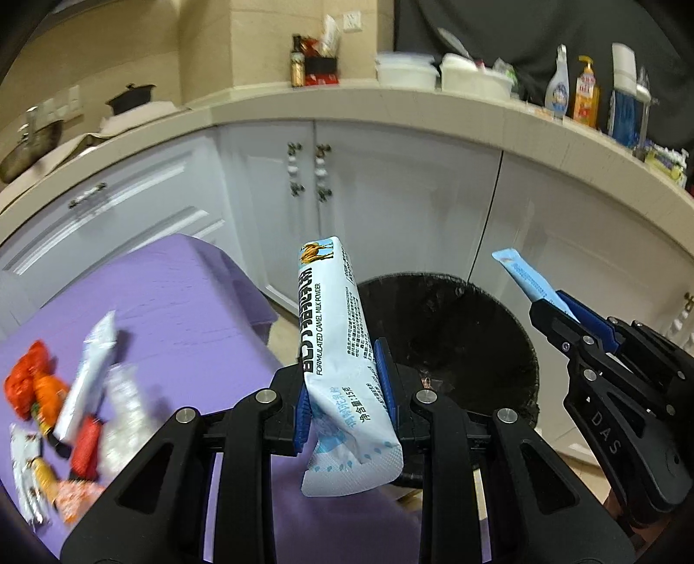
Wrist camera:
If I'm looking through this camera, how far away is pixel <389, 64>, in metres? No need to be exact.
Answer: 0.55 metres
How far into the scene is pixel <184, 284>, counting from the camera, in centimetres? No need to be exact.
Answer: 24 centimetres
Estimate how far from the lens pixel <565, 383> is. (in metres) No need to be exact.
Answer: 0.37 metres
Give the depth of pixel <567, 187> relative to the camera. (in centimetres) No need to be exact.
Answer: 25 centimetres
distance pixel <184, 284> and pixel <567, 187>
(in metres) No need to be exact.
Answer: 0.48 metres
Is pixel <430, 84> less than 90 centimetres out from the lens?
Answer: yes
